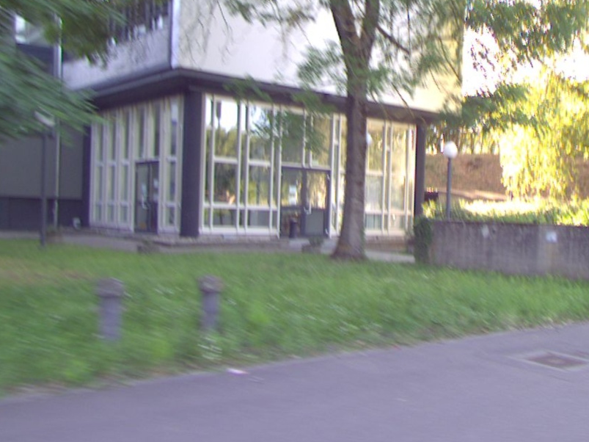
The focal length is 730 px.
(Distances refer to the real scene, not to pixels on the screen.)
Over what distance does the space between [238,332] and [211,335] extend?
0.31 meters

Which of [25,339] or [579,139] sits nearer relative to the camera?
[25,339]

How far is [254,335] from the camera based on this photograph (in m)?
6.80

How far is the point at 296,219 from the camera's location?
23513mm

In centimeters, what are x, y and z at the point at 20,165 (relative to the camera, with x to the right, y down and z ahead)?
(-991, -195, 2737)

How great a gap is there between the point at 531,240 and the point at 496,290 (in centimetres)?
454

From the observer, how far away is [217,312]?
693 cm

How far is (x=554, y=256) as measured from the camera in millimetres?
13420

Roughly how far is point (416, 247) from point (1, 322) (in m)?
11.1

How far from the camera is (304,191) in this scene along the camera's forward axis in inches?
979

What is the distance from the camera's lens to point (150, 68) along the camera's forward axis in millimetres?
22177

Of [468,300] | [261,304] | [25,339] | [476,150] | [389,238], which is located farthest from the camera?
[476,150]

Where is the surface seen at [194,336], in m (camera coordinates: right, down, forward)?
(-0.88, 0.99, 6.56)

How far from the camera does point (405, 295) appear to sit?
8619 mm

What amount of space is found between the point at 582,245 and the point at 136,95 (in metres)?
16.4

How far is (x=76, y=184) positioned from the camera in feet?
93.7

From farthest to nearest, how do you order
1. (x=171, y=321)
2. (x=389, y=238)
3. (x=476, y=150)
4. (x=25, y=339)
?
(x=476, y=150), (x=389, y=238), (x=171, y=321), (x=25, y=339)

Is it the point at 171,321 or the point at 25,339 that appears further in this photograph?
the point at 171,321

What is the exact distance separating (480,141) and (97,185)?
30672 mm

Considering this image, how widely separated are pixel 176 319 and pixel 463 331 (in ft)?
10.6

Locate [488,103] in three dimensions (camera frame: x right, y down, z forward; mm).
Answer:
(3184, -1853, 11701)

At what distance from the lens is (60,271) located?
11.0 metres

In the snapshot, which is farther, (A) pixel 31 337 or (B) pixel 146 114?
(B) pixel 146 114
